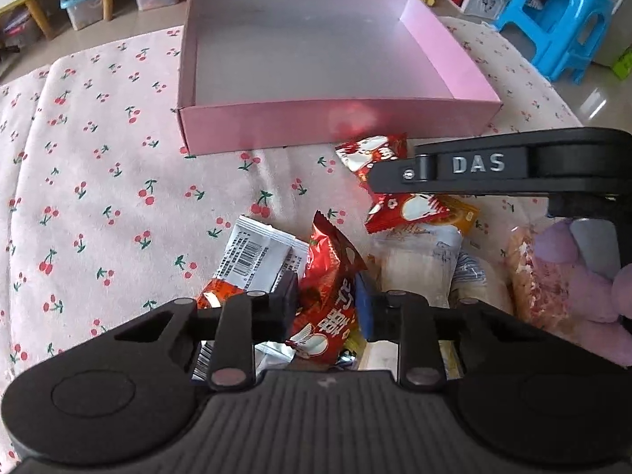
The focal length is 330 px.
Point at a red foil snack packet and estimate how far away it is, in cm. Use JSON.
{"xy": [324, 323], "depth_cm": 13.7}
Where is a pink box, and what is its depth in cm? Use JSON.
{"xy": [284, 61], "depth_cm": 27.7}
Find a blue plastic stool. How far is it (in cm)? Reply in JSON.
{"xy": [559, 23], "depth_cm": 85.6}
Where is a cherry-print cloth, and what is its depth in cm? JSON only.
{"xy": [96, 218], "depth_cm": 17.6}
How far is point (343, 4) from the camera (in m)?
0.32
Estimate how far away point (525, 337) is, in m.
0.07
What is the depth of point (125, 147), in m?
0.20
